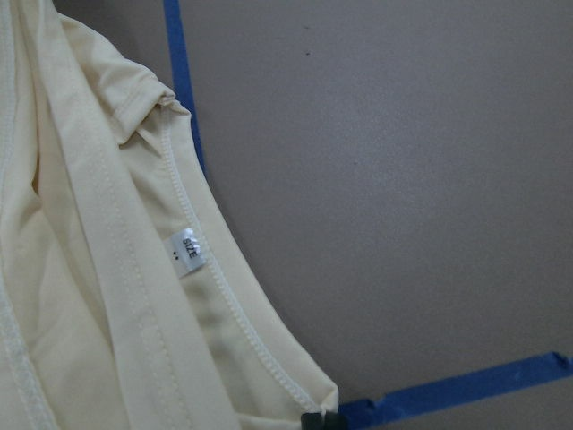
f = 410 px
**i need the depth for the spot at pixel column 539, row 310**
16.6 centimetres or so.

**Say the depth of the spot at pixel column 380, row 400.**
Maybe 15.8 centimetres.

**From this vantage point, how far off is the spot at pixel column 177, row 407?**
Somewhere near 14.9 centimetres.

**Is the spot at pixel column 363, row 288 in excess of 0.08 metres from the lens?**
yes

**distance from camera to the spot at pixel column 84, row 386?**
Looks like 15.9 centimetres.

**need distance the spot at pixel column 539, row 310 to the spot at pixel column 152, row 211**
About 17.5 centimetres.

